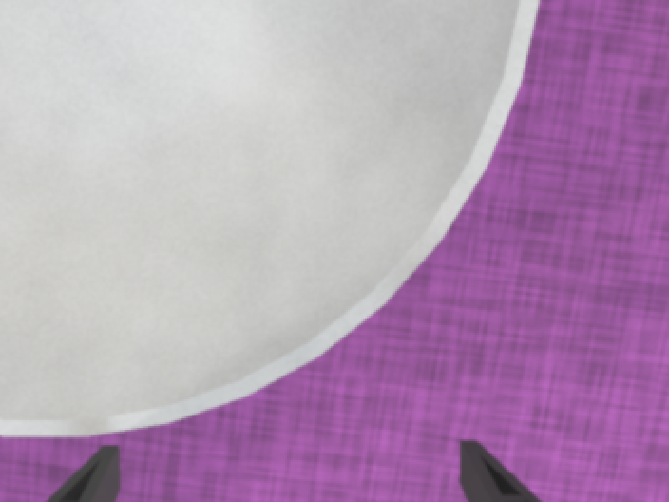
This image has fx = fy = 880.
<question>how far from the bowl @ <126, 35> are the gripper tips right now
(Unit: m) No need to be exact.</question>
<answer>0.09m</answer>
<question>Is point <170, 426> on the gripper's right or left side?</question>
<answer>left</answer>
